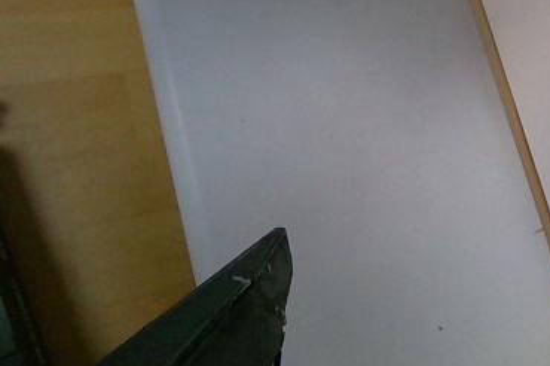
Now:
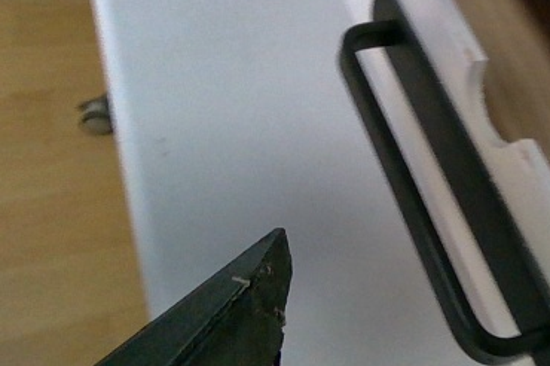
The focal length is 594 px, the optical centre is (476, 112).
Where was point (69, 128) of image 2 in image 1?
out of view
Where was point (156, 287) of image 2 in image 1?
[153, 43]
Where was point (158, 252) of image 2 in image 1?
[153, 5]
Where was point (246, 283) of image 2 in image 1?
on the gripper
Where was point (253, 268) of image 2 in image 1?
on the gripper
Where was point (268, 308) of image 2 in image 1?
on the gripper
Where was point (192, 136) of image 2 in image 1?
out of view
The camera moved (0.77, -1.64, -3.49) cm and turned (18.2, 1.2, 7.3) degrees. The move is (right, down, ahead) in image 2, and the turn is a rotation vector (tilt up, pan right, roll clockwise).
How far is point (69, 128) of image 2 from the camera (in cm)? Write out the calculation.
Match in image 1: out of view, so can't triangulate
Estimated depth ≈ 123.6 cm
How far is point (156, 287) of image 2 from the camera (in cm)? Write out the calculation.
Match in image 1: (153, 43)
Lens distortion: small
With the camera's turn undone = (153, 43) rotated by (-18.2, -1.2, -7.3) degrees = (134, 278)
Shift in x = 134 - 156 = -22 px
Pixels from centre = 134 - 476 = -342 px
Depth = (focal length · move right - pixels from centre · move ahead) / shift = (594 · 0.77 - (-342) · (-3.49)) / (-22) = (457.38 - 1193.58) / (-22) = -736.2 / (-22) = 33.5 cm
